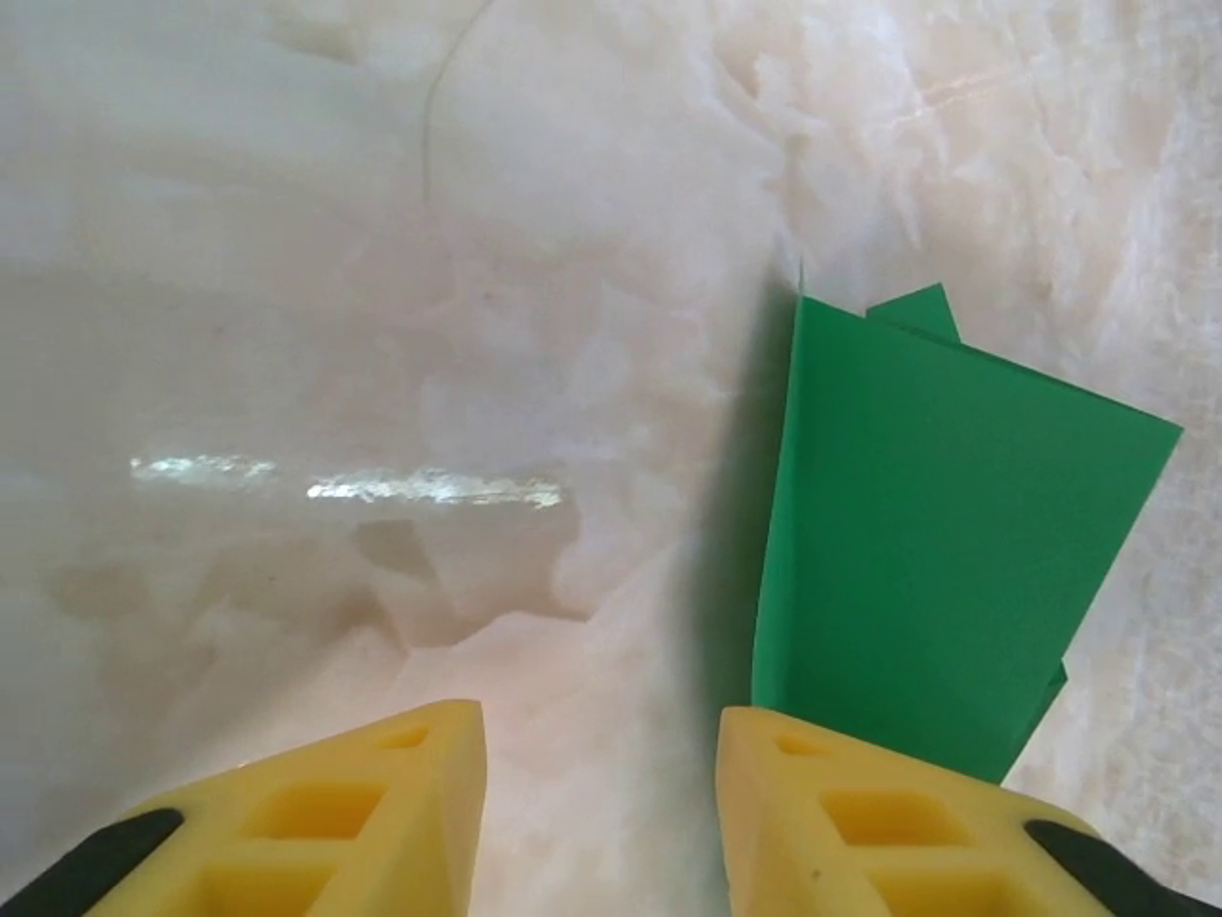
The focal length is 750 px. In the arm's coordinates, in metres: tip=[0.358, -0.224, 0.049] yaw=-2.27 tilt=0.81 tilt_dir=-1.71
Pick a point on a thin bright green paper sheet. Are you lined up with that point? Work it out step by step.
Thin bright green paper sheet: at (961, 491)
Where the gripper would land if lowered vertically: (463, 671)
Error right in the picture ≈ 0.090 m
Error up in the picture ≈ 0.026 m
Picture right, in the arm's axes = (cos(yaw), sin(yaw)) = (cos(-2.27), sin(-2.27)) = (-0.644, -0.765)
Picture up, in the arm's axes = (-sin(yaw), cos(yaw)) = (0.765, -0.644)
Move = error right × picture right + error up × picture up = 0.090 × (-0.644, -0.765) + 0.026 × (0.765, -0.644) = (-0.038, -0.086) m
New position = tip + move = (0.358, -0.224) + (-0.038, -0.086) = (0.320, -0.310) m
Length of the move = √((-0.038)² + (-0.086)²) = 0.094 m
Lined up (within 0.02 m)? 0.094 ≥ 0.02, so no
